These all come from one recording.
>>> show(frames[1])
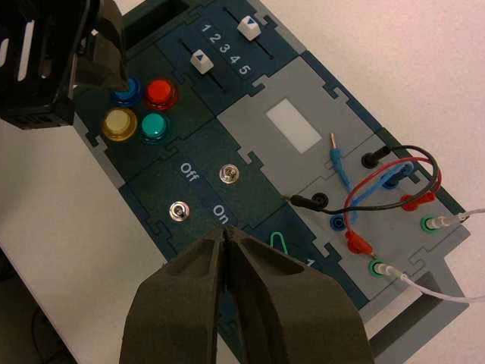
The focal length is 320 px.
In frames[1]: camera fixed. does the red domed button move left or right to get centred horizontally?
right
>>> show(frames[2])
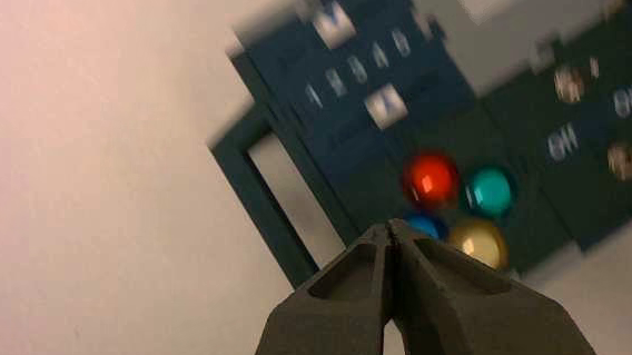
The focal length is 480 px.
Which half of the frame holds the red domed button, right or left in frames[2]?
right
